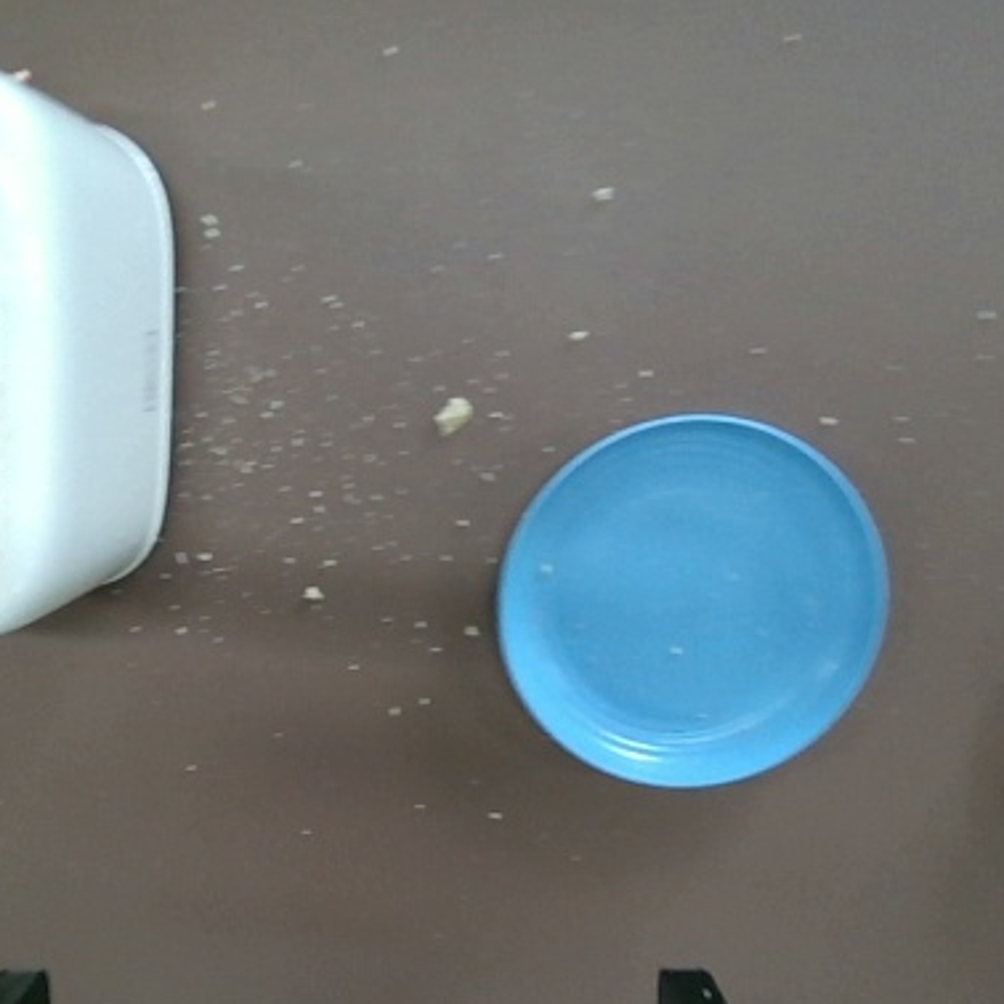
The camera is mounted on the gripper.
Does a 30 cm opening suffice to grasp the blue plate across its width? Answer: Yes
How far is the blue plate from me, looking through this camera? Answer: 54.7 cm
